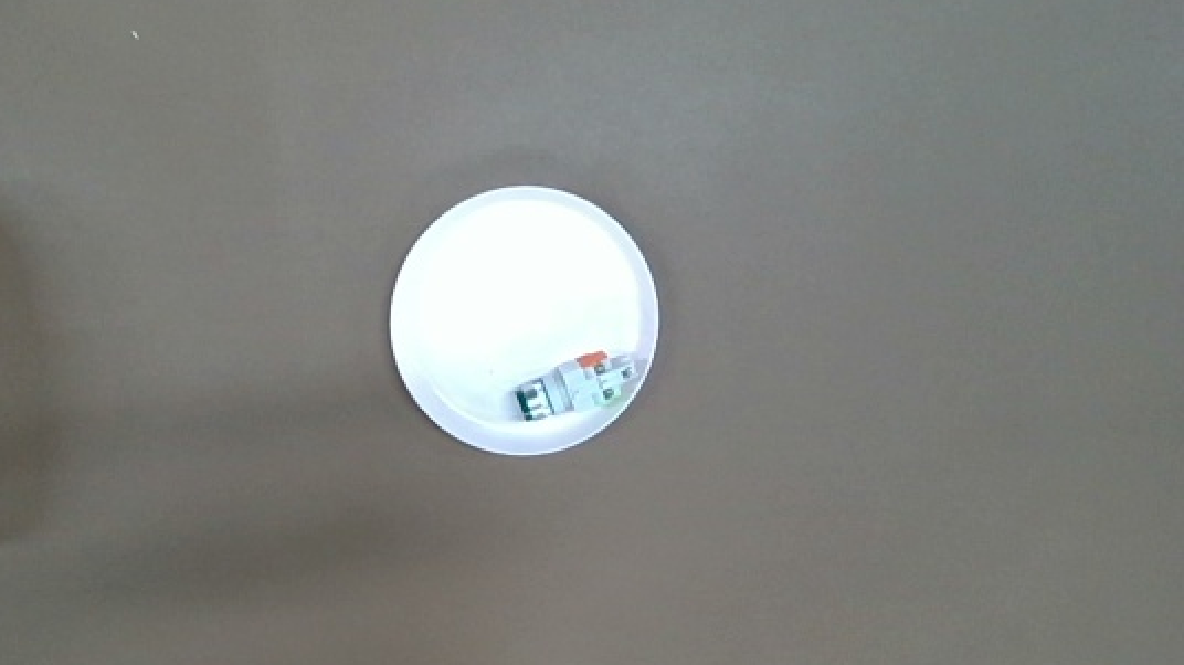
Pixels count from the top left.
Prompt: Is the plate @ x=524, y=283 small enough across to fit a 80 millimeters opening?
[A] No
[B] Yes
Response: [A]

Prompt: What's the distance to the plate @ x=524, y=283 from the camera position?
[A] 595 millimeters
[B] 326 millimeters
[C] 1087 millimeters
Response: [A]

